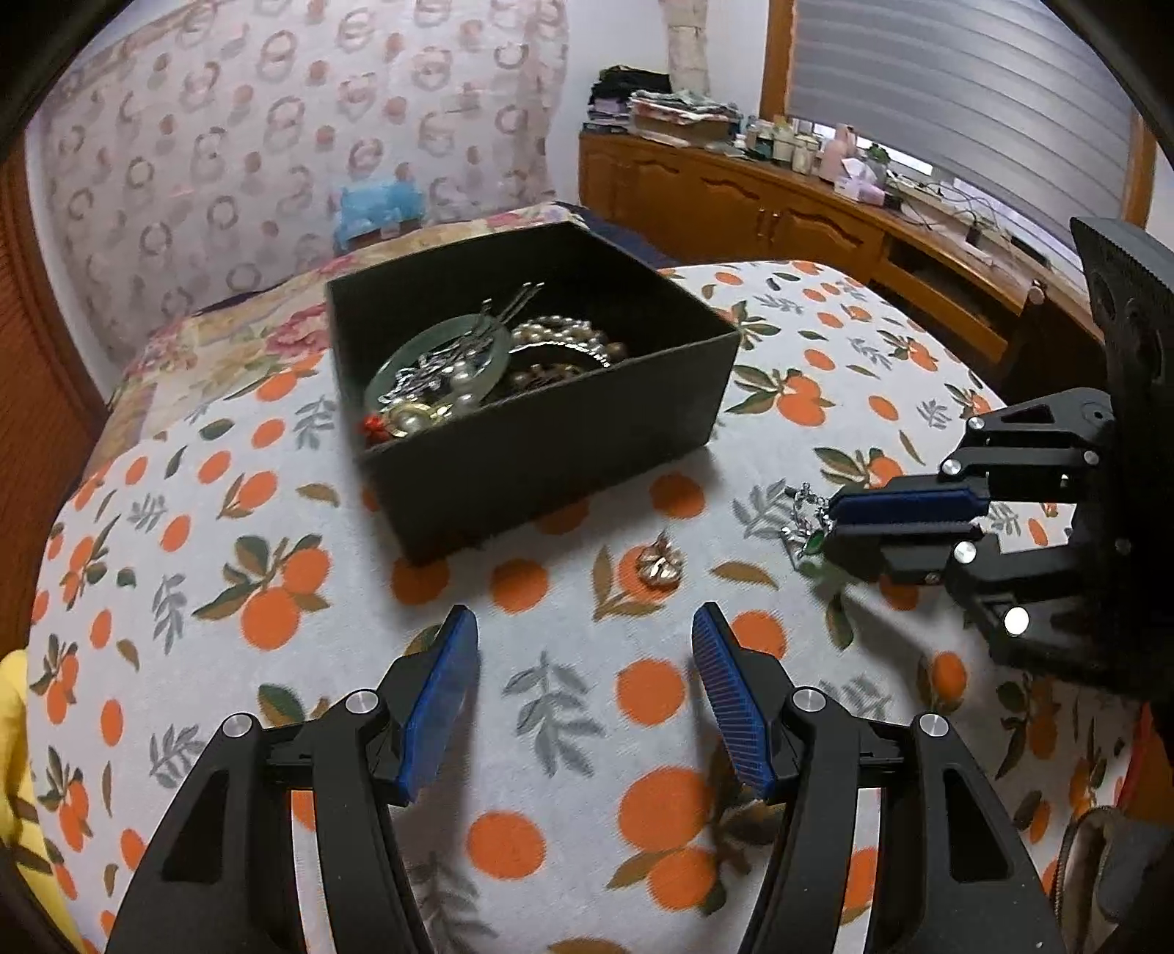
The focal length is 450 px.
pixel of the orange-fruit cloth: (221, 588)
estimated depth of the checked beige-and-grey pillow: Checked beige-and-grey pillow not visible
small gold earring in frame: Yes
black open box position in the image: (558, 434)
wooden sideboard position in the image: (808, 221)
